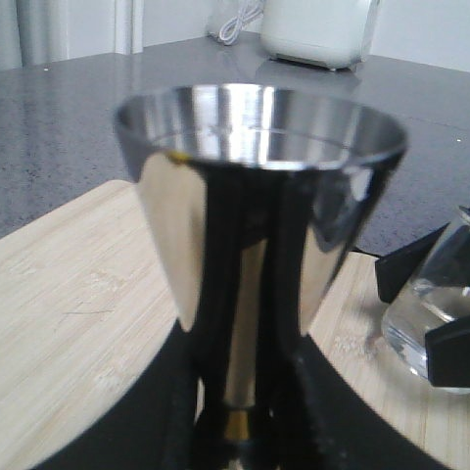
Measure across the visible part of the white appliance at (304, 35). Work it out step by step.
Actual size ≈ 20.8 cm
Endpoints: (261, 35), (371, 35)
Size in pixels = 371 − 261 = 110 px
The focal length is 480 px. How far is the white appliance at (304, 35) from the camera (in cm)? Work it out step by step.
Distance from the camera = focal length × actual size / size in pixels = 480 × 20.8 / 110 = 90.8 cm
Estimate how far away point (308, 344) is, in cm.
8.8
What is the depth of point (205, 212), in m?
0.063
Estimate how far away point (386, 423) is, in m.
0.067
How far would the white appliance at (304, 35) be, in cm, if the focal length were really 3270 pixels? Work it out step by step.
Distance from the camera = focal length × actual size / size in pixels = 3270 × 20.8 / 110 = 618.3 cm
